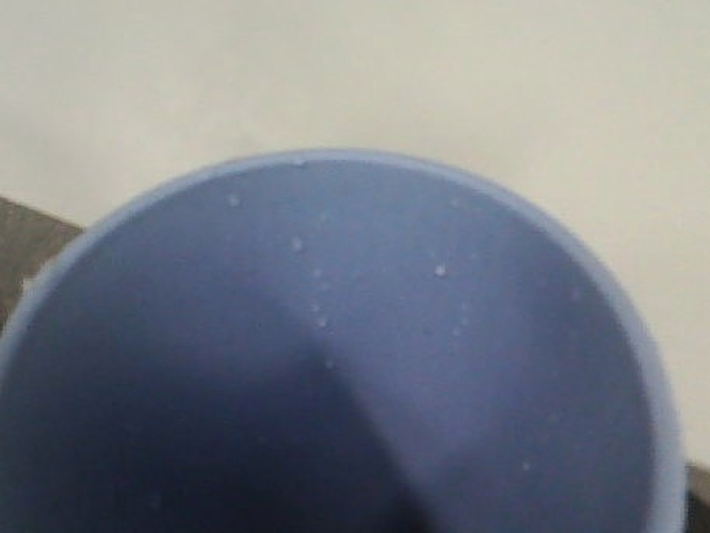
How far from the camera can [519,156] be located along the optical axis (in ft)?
1.158

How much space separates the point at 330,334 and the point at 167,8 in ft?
0.972

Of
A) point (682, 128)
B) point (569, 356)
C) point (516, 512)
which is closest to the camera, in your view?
point (516, 512)

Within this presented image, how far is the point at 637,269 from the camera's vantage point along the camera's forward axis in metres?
0.360

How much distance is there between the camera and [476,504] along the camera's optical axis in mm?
88

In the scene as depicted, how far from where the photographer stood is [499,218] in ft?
0.369

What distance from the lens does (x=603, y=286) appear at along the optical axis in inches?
4.01

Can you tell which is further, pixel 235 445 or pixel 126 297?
pixel 235 445

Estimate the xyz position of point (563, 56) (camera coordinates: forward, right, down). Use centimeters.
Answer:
(32.5, 8.8, -8.9)

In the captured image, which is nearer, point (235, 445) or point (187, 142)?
point (235, 445)

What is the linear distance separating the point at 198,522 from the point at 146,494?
0.013m

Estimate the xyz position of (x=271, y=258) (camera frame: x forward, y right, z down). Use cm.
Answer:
(12.2, -1.4, -0.1)

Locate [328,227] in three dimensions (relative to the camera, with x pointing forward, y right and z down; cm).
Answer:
(12.2, -0.4, -0.6)

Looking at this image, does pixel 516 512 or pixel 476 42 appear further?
pixel 476 42

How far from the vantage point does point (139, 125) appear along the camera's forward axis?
41.8 centimetres

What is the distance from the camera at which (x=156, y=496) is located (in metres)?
0.086

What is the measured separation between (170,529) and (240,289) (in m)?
0.047

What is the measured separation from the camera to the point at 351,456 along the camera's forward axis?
147 millimetres

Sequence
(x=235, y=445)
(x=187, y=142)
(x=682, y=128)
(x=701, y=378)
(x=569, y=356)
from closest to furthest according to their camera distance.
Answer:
1. (x=569, y=356)
2. (x=235, y=445)
3. (x=682, y=128)
4. (x=701, y=378)
5. (x=187, y=142)

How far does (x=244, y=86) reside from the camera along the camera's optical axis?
1.258 feet

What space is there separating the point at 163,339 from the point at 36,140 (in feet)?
1.252

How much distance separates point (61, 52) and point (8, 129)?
0.239 feet

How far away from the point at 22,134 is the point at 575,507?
439mm
